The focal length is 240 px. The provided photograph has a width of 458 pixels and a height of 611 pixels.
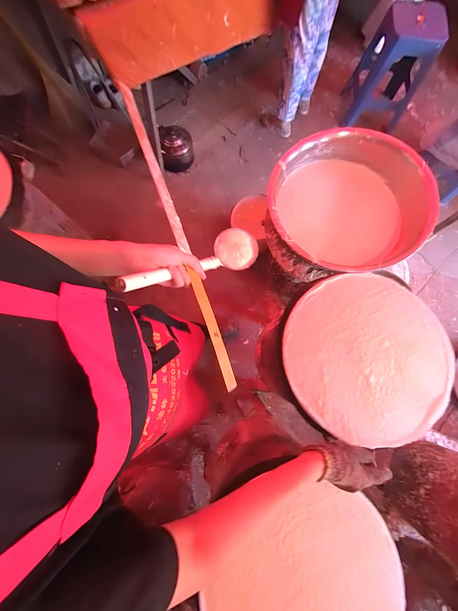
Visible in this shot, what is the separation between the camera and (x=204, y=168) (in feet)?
4.993

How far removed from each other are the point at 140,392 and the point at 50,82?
1920 mm

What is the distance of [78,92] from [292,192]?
1583 millimetres

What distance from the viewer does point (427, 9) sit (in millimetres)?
1222

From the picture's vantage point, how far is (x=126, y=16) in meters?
0.807

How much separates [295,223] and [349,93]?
58.06 inches

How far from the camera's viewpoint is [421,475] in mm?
700

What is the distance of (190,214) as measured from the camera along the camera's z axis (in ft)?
4.884

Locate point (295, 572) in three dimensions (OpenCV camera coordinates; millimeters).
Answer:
(122, 491, 441)

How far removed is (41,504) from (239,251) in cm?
47.6

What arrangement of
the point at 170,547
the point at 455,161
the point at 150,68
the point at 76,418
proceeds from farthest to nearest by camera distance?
the point at 455,161 > the point at 150,68 > the point at 170,547 > the point at 76,418

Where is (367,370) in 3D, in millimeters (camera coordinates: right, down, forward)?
(300, 142, 520)

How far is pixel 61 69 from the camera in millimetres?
1336

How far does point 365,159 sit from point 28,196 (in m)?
1.124

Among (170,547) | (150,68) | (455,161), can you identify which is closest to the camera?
(170,547)

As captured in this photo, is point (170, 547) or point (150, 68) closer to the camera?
point (170, 547)

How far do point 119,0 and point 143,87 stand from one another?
0.251 m

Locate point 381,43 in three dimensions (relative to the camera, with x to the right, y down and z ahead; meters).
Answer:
(0.919, -1.574, 1.437)

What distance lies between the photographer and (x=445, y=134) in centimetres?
132.6

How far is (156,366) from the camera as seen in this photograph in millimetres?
413

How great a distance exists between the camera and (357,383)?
51.4 cm

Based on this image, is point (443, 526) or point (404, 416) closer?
point (404, 416)

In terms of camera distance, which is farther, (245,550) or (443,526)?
(443,526)
